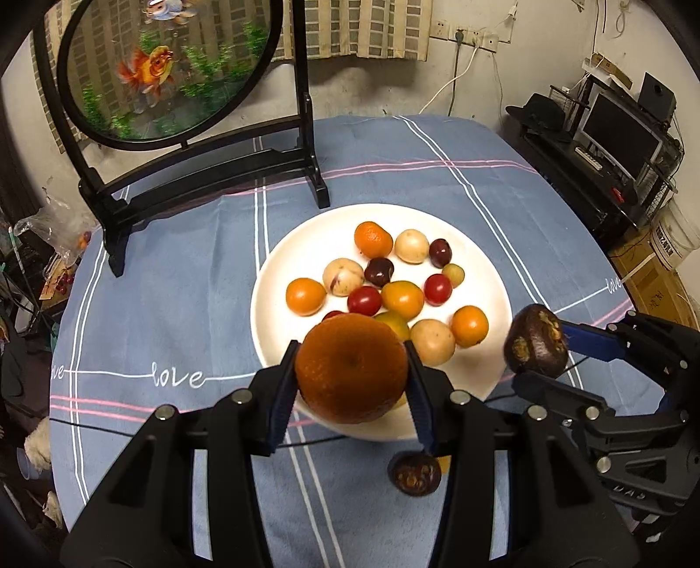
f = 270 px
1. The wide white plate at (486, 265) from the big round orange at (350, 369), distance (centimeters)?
24.2 cm
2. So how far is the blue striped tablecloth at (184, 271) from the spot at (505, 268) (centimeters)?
39.9 cm
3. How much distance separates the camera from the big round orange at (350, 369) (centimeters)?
8.8 cm
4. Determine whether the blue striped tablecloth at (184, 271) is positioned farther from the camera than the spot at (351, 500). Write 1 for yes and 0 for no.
1
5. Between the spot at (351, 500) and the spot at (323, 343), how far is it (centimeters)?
18.2 cm
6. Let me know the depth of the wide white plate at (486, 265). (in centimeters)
27.1 cm
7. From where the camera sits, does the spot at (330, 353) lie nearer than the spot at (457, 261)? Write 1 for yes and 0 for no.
1
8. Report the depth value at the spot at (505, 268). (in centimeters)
29.4 cm
